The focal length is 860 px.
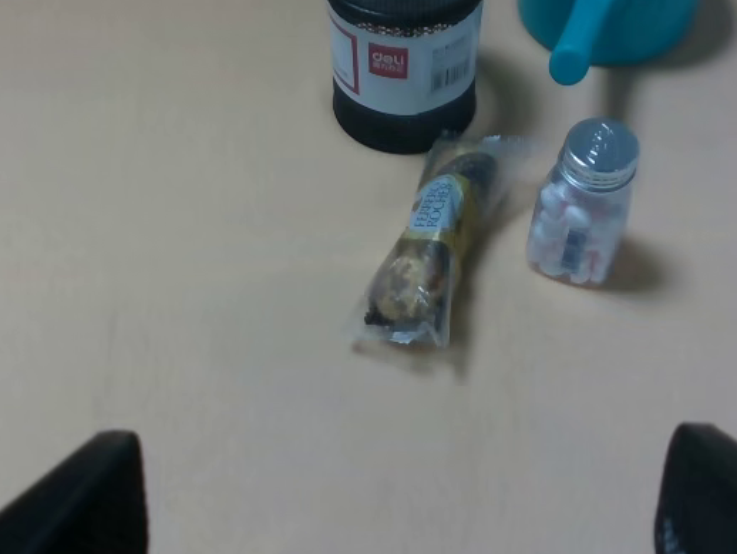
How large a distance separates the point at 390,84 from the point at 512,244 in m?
0.103

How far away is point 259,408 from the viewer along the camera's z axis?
397 millimetres

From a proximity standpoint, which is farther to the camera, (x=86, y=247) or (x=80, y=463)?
(x=86, y=247)

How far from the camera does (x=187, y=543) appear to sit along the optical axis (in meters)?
0.363

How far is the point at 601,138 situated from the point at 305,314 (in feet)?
0.530

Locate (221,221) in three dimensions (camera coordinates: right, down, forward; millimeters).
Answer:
(-78, -30, 459)

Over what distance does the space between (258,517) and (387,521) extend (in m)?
0.055

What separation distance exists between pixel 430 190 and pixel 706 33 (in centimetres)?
23.7

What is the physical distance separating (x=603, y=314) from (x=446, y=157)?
0.359 feet

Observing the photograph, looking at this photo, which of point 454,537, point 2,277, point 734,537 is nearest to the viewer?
point 734,537

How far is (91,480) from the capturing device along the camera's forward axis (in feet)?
0.344

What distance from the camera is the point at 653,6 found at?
1.508ft

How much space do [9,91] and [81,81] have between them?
0.043 metres

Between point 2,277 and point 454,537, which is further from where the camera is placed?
point 2,277

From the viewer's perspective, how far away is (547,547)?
0.357 m

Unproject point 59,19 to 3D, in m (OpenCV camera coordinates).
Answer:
(-0.198, -0.165, 0.558)

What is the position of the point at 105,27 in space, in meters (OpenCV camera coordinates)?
(-0.166, -0.158, 0.552)

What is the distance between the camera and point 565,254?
0.408m

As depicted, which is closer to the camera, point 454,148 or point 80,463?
point 80,463

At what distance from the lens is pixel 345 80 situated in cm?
45.2

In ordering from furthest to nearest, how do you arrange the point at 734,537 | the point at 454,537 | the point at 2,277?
the point at 2,277 > the point at 454,537 > the point at 734,537

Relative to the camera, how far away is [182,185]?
1.557 ft

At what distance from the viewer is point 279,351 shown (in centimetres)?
41.4
